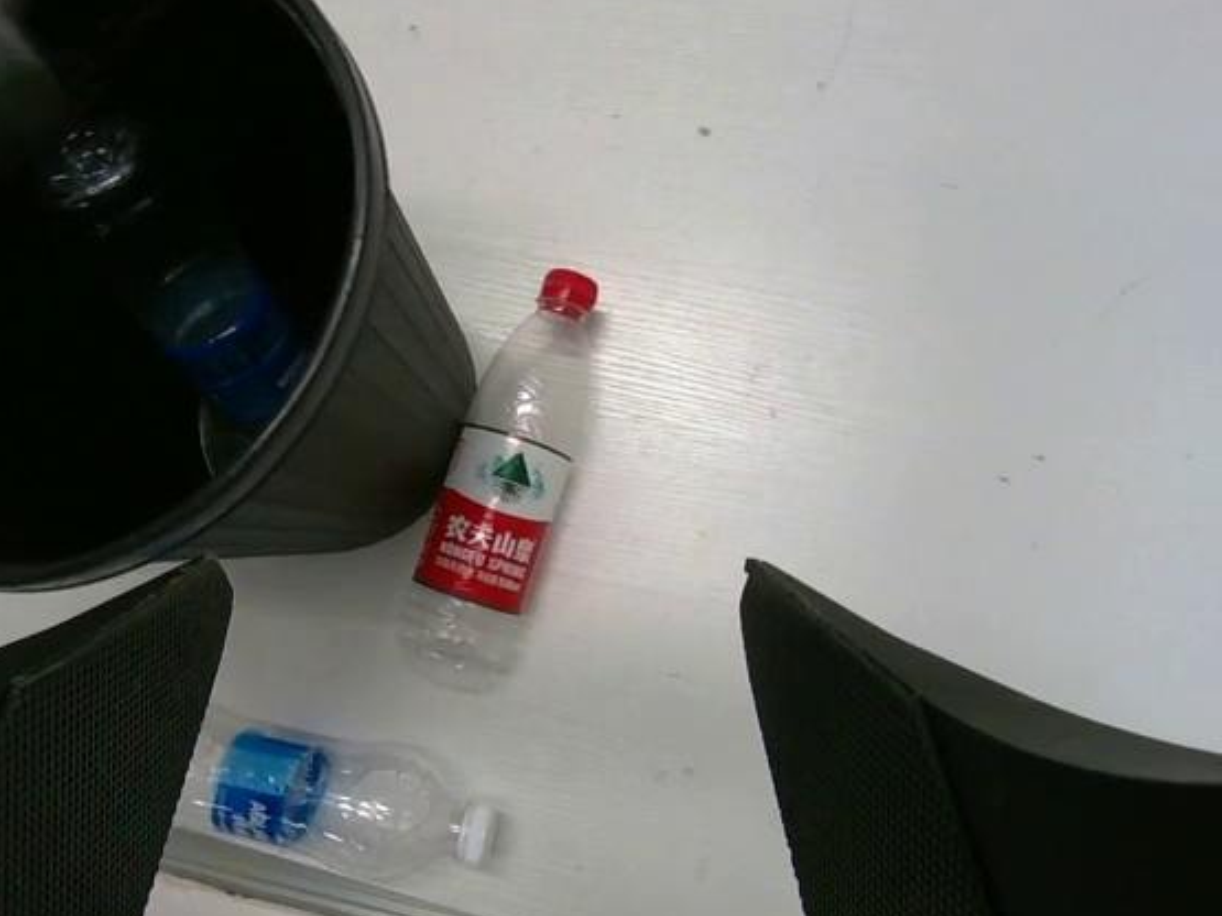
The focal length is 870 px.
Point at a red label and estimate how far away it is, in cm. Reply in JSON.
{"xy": [481, 553], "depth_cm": 44.9}
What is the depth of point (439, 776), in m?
0.498
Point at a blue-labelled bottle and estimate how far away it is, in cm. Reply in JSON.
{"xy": [368, 811], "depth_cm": 49.4}
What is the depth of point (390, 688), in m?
0.510
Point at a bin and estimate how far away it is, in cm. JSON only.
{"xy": [5, 437], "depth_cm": 37.9}
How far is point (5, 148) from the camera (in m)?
0.361
